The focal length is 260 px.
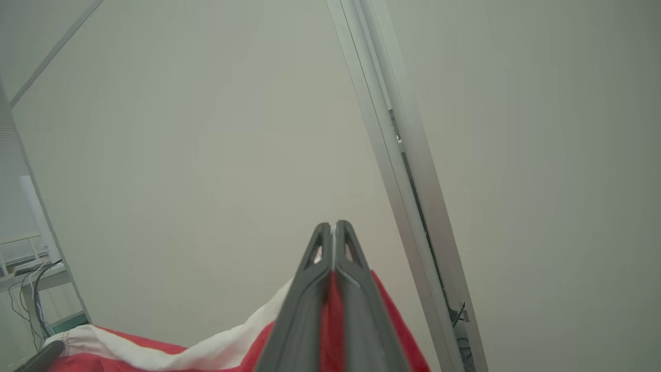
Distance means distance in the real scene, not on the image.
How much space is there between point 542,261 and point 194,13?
65.9 centimetres

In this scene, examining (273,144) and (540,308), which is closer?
(540,308)

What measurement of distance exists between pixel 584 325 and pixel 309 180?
43.9cm

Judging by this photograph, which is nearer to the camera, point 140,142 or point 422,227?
point 422,227

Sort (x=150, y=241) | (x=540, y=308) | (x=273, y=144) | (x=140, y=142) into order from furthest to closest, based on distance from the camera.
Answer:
(x=150, y=241), (x=140, y=142), (x=273, y=144), (x=540, y=308)

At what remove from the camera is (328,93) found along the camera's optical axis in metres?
0.393

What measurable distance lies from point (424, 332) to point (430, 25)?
0.443 metres

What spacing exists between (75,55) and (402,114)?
2.300ft

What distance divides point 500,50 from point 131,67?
0.642m

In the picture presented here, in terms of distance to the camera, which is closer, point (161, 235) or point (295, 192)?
point (295, 192)

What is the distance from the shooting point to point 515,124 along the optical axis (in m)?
0.309

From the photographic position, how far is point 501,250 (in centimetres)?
34.7

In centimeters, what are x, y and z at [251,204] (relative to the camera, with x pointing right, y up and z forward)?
(-15.3, 0.3, 49.4)

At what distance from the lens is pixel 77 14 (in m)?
0.492

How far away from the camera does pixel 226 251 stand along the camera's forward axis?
21.40 inches

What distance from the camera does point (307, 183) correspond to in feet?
1.436

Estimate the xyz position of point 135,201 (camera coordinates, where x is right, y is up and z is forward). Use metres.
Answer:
(-0.442, 0.010, 0.572)

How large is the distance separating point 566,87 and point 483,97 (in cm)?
8.6

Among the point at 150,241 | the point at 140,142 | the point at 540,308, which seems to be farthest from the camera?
the point at 150,241

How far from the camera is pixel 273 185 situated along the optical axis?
0.465 metres

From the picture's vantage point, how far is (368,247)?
0.414 metres

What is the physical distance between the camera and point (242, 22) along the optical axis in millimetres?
407

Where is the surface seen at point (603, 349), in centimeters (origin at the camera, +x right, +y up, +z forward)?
(36.3, -18.9, 31.6)
